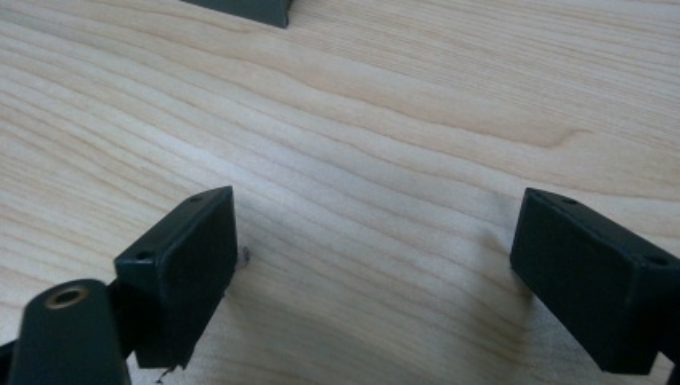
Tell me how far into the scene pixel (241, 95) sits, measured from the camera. 5.3 in
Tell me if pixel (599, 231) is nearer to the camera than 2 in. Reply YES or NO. NO
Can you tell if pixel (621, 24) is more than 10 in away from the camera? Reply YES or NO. NO
